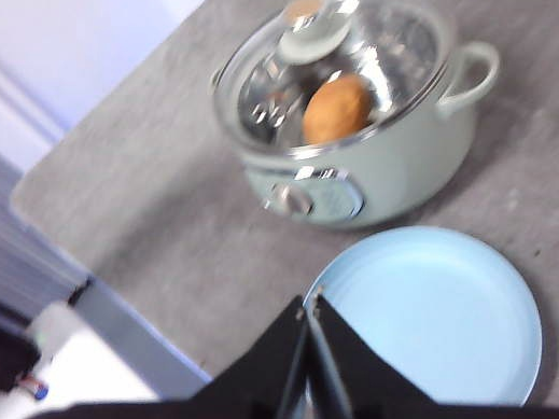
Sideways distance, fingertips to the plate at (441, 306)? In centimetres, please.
11.5 centimetres to the right, more or less.
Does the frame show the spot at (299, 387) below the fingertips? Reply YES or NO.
YES.
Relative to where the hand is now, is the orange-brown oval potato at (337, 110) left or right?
Hmm, right.
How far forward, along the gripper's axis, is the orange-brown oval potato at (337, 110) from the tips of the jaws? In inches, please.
Around 14.1 inches forward.
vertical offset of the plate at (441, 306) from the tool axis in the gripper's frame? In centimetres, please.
Go 15.6 centimetres down.
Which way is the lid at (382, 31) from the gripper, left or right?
Right, I think.
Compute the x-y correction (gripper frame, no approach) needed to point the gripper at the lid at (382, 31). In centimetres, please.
It's 7.8 centimetres to the right and 6.6 centimetres up in the gripper's frame.
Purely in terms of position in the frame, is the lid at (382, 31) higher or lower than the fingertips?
The lid at (382, 31) is higher in the frame.
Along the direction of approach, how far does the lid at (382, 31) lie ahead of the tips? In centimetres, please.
43.1 centimetres ahead.
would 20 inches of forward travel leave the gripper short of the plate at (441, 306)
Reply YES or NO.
NO
